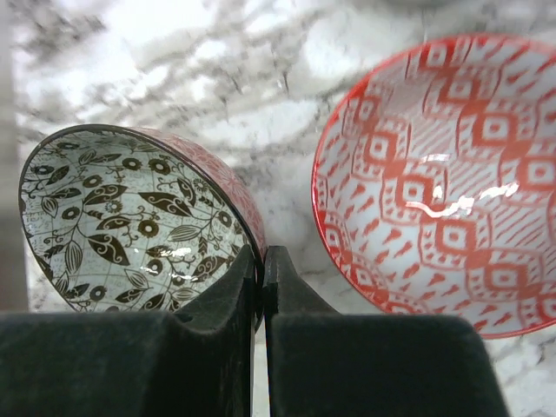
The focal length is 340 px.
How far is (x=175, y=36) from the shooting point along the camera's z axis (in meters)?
0.23

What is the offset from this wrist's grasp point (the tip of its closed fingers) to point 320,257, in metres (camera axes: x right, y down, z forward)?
(0.030, 0.009, 0.050)

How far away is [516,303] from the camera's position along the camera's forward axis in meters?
0.14

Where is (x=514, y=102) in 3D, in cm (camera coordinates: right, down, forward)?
(10.3, -4.7, 14.8)

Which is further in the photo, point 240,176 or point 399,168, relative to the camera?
point 240,176

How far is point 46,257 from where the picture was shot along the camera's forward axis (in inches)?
6.35

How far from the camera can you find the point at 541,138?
0.15 m

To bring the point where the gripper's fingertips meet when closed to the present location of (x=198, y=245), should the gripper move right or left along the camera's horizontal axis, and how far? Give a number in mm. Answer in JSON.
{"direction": "left", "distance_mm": 35}

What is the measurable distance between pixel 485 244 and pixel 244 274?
0.413ft

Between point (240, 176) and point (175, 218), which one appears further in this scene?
point (240, 176)

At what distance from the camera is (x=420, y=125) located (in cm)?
17.2

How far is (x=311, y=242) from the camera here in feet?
0.66

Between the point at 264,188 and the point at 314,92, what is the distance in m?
0.07

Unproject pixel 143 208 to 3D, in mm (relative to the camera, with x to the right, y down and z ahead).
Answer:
(-70, -1, 175)

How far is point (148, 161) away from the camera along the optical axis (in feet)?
0.52

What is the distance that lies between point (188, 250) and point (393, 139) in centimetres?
12.0

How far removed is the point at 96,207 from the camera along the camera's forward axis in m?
0.17

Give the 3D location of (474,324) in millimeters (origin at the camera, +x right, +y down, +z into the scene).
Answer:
(76, 45, 132)

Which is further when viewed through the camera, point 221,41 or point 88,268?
point 221,41

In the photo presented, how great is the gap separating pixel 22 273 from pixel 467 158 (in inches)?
11.86

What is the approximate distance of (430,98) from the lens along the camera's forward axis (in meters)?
0.16

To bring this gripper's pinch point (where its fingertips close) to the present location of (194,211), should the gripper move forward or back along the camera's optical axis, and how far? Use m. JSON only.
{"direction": "forward", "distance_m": 0.024}

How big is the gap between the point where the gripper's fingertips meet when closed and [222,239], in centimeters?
3.1

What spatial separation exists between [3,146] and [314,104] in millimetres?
235

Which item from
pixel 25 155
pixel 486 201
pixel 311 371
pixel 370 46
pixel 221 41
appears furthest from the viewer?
pixel 25 155

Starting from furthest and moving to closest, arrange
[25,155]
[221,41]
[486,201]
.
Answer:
[25,155], [221,41], [486,201]

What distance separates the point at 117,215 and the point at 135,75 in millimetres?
112
